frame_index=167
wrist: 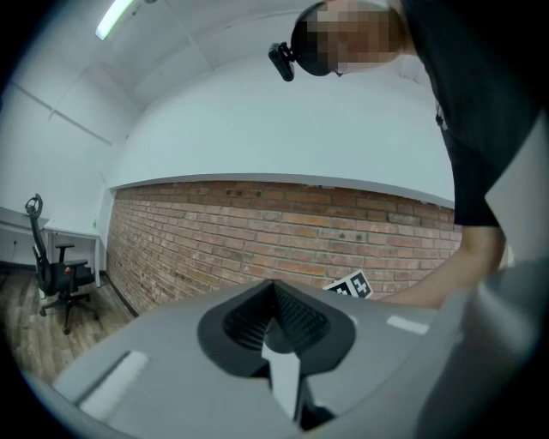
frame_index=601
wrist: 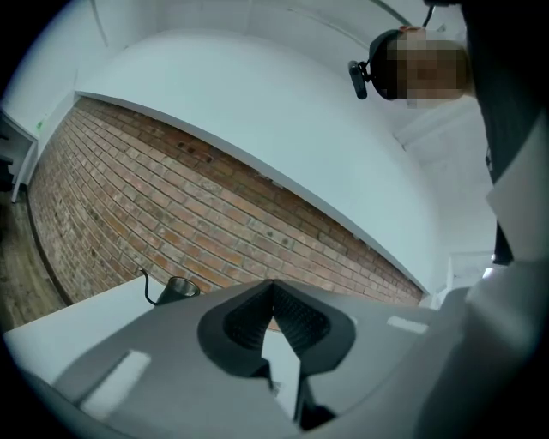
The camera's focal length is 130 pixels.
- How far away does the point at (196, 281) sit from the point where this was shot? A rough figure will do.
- Roughly 48 cm.
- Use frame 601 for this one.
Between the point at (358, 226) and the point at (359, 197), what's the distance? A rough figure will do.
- About 16 cm apart.
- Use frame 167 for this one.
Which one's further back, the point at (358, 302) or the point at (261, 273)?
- The point at (261, 273) is the farther one.
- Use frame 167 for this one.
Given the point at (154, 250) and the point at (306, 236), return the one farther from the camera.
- The point at (154, 250) is the more distant one.
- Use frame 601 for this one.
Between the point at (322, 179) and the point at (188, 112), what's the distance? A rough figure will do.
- My estimate is 70 cm.
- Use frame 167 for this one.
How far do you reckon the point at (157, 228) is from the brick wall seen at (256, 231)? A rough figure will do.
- approx 85 cm
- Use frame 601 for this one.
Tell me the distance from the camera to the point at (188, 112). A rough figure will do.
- Close to 42 cm.
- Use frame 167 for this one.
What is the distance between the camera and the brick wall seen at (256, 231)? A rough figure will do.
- 65 cm or so.
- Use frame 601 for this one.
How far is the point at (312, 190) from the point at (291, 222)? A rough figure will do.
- roughly 19 cm
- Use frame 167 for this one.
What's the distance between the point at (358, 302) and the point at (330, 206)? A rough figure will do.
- approx 59 cm
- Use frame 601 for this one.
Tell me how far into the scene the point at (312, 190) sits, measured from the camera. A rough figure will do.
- About 53 cm.
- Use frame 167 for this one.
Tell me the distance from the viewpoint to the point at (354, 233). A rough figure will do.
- Maybe 55 cm.
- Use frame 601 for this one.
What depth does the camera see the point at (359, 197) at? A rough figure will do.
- That's 62 cm.
